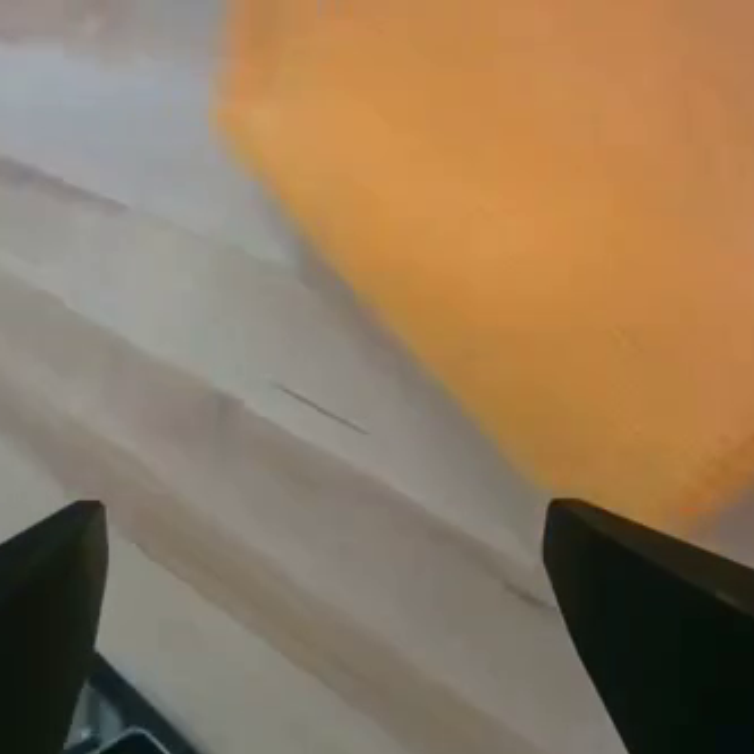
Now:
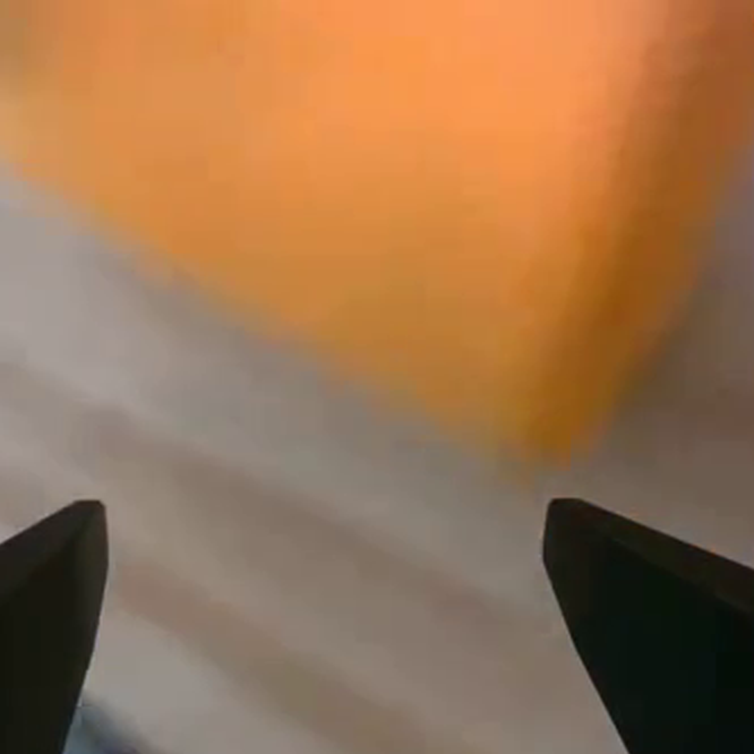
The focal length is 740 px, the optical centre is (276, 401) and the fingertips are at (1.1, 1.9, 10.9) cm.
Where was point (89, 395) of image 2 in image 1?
[199, 380]
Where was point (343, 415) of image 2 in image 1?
[459, 433]
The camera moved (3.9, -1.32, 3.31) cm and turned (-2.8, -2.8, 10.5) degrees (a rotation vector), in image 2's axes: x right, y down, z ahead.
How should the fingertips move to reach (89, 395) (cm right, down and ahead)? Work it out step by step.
Same point in image 1: (199, 380)
Lens distortion: small
With the camera's turn undone = (199, 380) rotated by (2.8, 2.8, -10.5) degrees = (229, 355)
Shift in x = 229 - 89 = 140 px
Pixels from centre = 229 - 276 = -47 px
Depth = (focal length × move right - pixels from centre × move ahead) / shift = (740 × 3.9 - (-47) × 3.31) / 140 = (2886 - (-155.57)) / 140 = 3041.57 / 140 = 21.7 cm
Right of the camera = (x - centre x) × depth / focal length = (89 - 276) × 21.7 / 740 = -5.5 cm
Down from the camera = (y - centre y) × depth / focal length = (395 - 401) × 21.7 / 740 = -0.2 cm
From the fingertips = (right, down, depth) - fingertips = (-5.5, -0.2, 21.7) - (1.1, 1.9, 10.9) = (-6.6, -2.1, 10.8) cm
Would closing now pinch that exact spot? no
